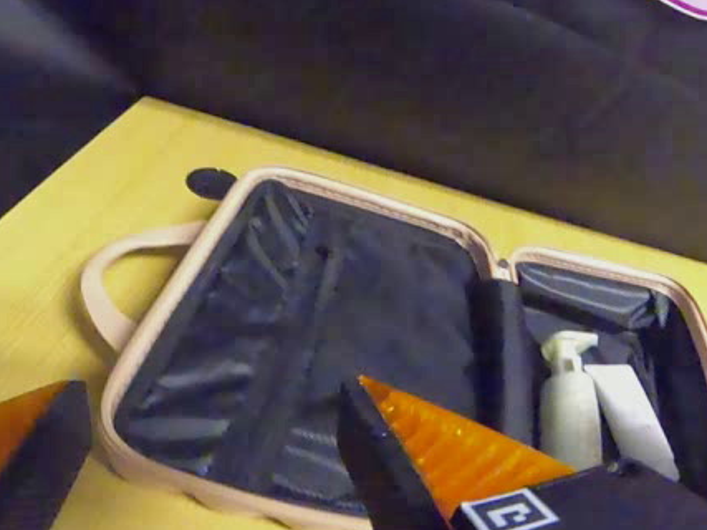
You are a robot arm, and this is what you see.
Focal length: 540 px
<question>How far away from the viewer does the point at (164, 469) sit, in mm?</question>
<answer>251mm</answer>
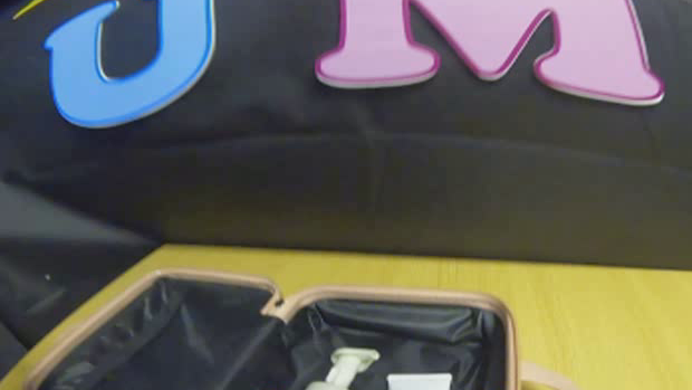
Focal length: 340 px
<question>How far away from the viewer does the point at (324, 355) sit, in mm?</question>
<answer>290mm</answer>
